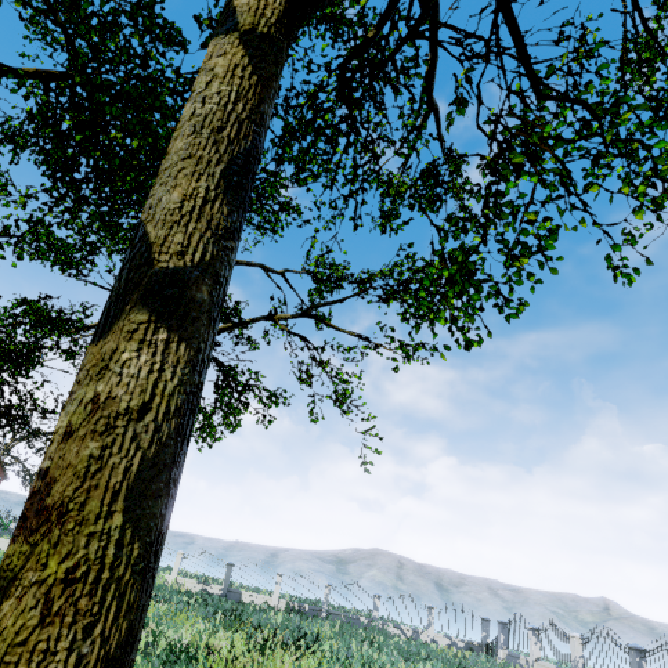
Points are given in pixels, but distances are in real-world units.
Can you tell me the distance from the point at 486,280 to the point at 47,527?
9014 millimetres

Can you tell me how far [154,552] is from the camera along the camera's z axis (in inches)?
104

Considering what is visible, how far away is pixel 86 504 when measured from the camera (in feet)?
7.85

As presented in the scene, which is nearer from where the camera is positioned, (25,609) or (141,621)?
(25,609)

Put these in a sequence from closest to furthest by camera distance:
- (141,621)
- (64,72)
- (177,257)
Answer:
(141,621)
(177,257)
(64,72)

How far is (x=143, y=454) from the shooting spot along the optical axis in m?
2.63

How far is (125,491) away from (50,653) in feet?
2.81

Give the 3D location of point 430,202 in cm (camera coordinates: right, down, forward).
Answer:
(500, -693, 2460)

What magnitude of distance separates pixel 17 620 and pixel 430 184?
23207mm

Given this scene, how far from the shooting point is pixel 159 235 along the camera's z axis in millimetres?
3182

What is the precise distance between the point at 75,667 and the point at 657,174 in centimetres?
1117

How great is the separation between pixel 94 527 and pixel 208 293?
5.58 ft

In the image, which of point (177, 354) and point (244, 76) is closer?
point (177, 354)

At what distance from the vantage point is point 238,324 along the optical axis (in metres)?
23.9

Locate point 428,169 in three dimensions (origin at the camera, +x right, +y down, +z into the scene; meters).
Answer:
(4.52, -8.10, 23.01)

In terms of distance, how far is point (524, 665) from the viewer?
1962 centimetres

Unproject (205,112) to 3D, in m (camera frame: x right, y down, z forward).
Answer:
(-1.09, -1.84, 3.72)

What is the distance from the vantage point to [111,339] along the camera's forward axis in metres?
2.85

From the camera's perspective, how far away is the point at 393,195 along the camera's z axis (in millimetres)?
21584

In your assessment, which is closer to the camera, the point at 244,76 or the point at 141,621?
the point at 141,621

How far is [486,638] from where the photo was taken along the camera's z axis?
25489 millimetres

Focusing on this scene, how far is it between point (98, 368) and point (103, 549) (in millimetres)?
1108

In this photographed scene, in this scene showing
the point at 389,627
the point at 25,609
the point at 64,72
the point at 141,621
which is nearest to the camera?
the point at 25,609
